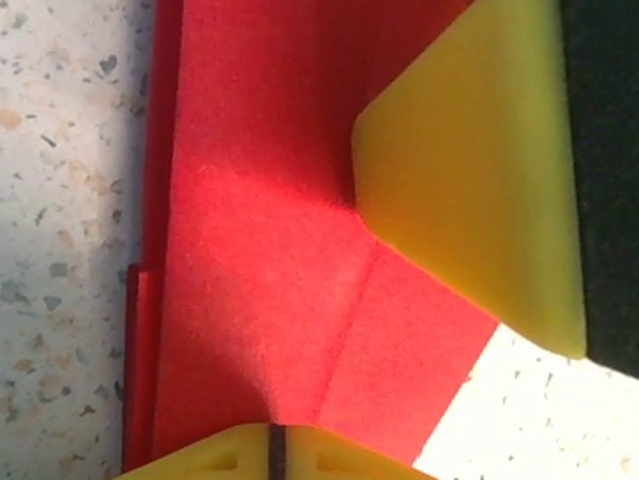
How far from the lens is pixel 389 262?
11.6cm

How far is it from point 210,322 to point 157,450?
18 millimetres

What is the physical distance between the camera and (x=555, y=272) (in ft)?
0.204

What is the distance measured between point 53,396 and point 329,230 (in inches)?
1.75

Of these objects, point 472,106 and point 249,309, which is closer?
point 472,106

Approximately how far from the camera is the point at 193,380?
91 millimetres

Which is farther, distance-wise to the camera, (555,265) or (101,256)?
(101,256)

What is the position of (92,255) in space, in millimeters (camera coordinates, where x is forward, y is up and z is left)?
(85, -2, 29)

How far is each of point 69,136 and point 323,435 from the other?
1.90 inches

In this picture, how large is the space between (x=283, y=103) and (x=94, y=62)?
0.027 m

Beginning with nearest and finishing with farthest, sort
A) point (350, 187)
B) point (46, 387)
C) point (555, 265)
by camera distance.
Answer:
point (555, 265)
point (46, 387)
point (350, 187)

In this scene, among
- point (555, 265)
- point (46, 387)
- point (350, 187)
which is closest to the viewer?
point (555, 265)

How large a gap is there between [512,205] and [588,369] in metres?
0.119

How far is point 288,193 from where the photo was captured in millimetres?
98

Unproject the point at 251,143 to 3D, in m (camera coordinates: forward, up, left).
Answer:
(0.094, 0.013, 0.009)

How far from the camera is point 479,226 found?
0.069m

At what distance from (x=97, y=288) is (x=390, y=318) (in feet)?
0.169

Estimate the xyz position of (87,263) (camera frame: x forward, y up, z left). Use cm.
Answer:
(8.5, -0.3, 2.9)

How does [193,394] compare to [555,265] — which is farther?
[193,394]

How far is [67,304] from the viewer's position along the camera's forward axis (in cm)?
8.3

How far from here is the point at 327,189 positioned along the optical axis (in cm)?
10.2

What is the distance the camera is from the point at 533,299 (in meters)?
0.064

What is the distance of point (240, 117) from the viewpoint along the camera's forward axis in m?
0.092
